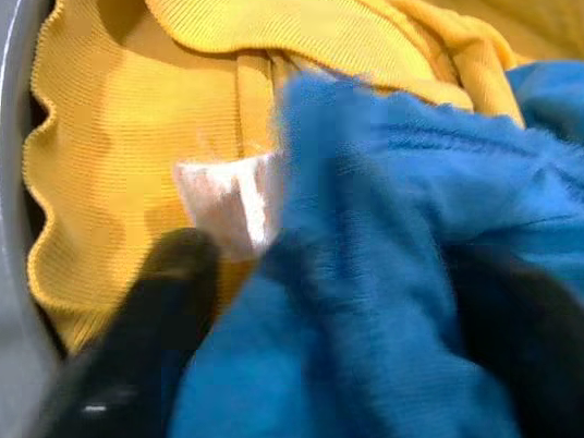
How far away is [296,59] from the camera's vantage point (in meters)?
0.133

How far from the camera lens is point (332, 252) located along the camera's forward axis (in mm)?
74

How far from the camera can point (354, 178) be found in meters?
0.078

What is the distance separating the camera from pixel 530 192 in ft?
0.326

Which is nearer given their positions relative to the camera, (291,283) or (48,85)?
(291,283)

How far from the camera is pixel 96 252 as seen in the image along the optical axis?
9.8cm

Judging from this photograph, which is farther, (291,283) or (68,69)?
(68,69)

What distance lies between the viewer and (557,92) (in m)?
0.156

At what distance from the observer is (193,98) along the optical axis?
12.6cm

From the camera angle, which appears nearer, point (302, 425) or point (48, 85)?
point (302, 425)

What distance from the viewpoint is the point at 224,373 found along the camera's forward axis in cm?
6.9

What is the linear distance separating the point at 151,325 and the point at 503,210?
7.5 centimetres

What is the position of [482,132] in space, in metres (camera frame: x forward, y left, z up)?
(0.105, -0.046, 0.021)

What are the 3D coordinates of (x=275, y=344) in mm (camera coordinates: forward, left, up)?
(72, 3, -21)

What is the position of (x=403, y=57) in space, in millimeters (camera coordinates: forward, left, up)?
(154, -39, 56)

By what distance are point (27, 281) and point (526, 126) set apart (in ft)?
0.530

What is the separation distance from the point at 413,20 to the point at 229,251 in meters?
0.122

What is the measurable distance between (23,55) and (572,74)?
178 millimetres

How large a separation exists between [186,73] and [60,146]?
43 millimetres

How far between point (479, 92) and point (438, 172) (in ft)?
0.259

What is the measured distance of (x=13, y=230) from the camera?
83 millimetres
